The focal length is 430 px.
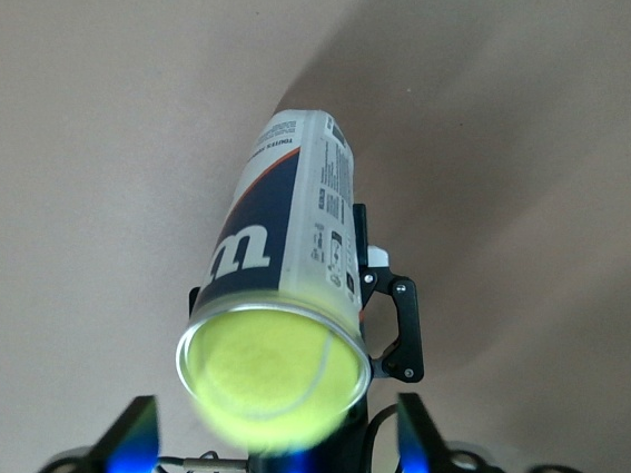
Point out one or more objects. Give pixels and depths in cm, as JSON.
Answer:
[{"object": "ball", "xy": [273, 384], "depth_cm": 16.7}]

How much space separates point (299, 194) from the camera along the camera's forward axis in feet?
0.699

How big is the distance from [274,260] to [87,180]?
0.871 feet

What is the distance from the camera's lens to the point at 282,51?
0.301 metres

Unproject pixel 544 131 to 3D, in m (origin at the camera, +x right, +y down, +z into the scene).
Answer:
(0.172, -0.078, 0.326)

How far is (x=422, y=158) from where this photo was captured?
1.120ft

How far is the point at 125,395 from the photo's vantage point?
0.532 meters

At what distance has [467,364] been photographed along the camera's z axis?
0.477 m

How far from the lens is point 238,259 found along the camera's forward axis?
178 millimetres

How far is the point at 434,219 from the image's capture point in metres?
0.373

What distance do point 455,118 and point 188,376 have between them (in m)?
0.261

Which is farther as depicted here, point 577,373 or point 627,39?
point 577,373

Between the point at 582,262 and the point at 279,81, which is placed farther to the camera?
the point at 582,262

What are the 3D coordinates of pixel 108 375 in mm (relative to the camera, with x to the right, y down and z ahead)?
(-251, 169, 510)

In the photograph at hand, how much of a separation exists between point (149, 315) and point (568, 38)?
1.431 ft

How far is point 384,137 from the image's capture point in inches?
13.11

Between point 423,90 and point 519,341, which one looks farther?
point 519,341

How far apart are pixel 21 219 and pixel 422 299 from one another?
385 mm
